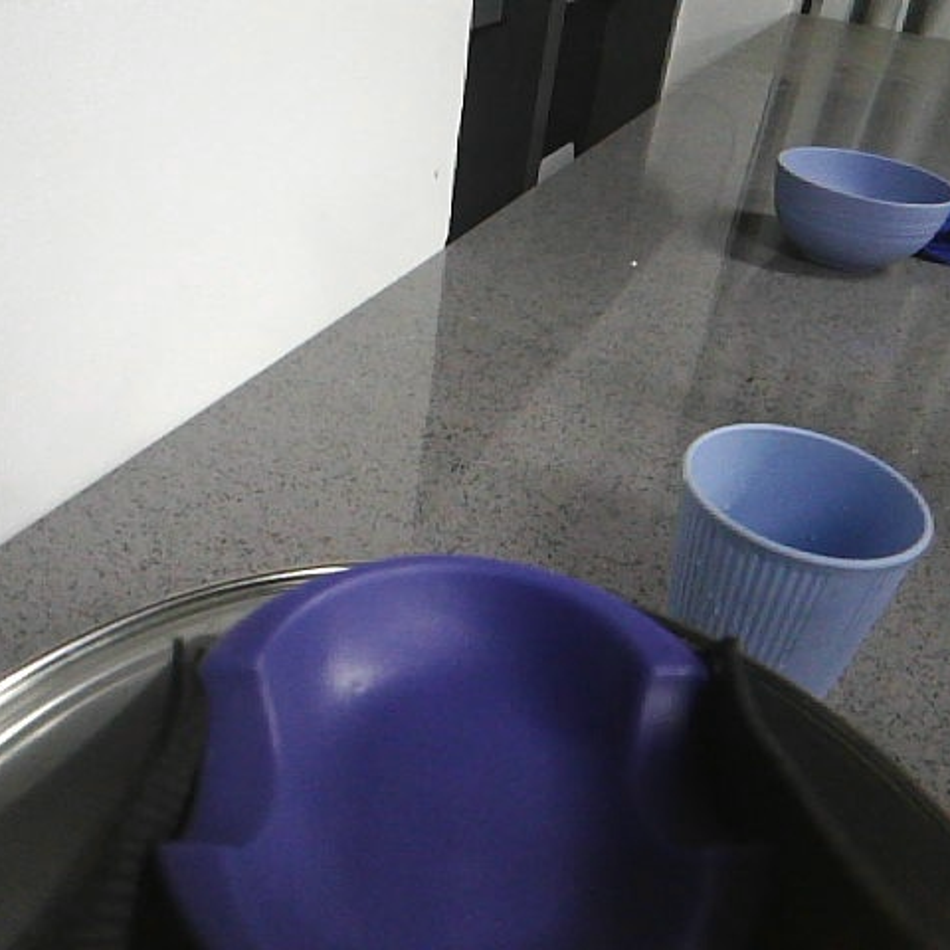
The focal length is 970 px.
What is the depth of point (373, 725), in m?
0.102
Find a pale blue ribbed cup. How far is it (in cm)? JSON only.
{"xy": [840, 543], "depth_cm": 36.9}
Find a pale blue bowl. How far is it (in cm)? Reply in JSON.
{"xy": [855, 208], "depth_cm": 76.1}
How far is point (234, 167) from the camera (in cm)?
47.6
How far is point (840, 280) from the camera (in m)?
0.800
